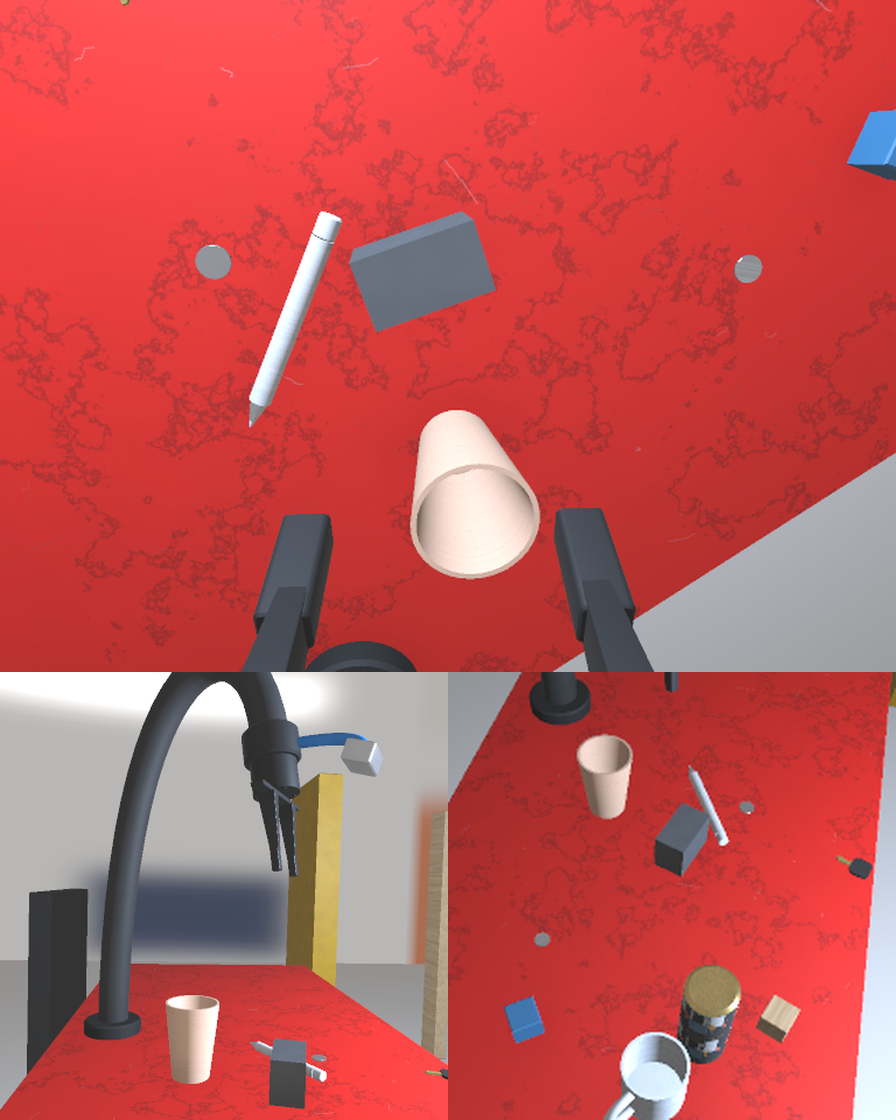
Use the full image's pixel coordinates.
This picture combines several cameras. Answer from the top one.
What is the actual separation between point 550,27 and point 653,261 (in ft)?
0.50

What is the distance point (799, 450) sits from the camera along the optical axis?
44.6 cm

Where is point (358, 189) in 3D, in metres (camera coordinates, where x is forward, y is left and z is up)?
(0.365, 0.052, 0.085)

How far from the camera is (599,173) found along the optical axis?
37.7 cm

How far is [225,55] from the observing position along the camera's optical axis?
1.110 ft

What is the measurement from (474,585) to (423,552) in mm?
140

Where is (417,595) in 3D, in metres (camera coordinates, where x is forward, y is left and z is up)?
(0.447, 0.021, -0.185)

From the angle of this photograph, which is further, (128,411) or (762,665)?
(762,665)

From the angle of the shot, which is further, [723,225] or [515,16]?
[723,225]

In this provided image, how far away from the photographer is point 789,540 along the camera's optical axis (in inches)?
51.85

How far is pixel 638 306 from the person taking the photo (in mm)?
403

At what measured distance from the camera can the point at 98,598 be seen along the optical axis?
0.42 m

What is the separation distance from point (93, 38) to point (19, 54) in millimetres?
39

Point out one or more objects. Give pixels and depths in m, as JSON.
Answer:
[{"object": "coin", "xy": [213, 261], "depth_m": 0.366}, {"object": "cup", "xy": [470, 502], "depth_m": 0.389}, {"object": "marker", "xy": [293, 313], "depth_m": 0.367}, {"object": "block", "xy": [421, 271], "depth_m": 0.330}]

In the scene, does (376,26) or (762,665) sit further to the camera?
(762,665)

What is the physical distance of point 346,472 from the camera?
1.359 feet

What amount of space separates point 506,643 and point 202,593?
0.22 m

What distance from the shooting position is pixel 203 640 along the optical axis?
0.44 meters
